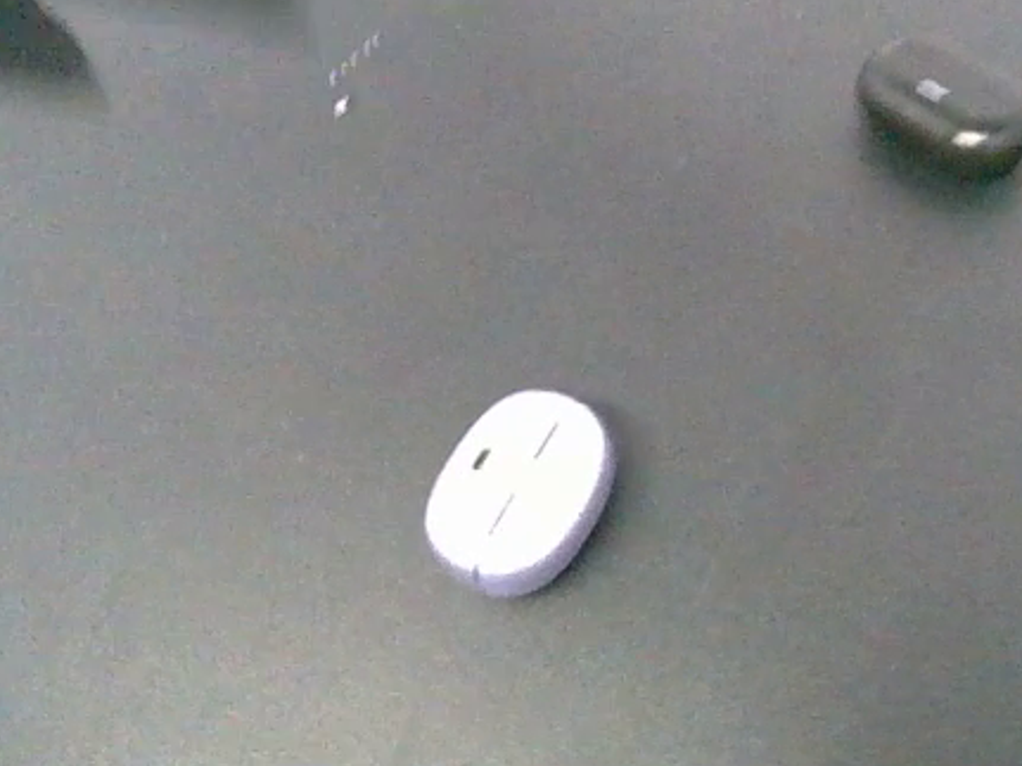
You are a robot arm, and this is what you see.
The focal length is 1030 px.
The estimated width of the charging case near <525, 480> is 5 centimeters.
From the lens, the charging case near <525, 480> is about 29 centimeters away.
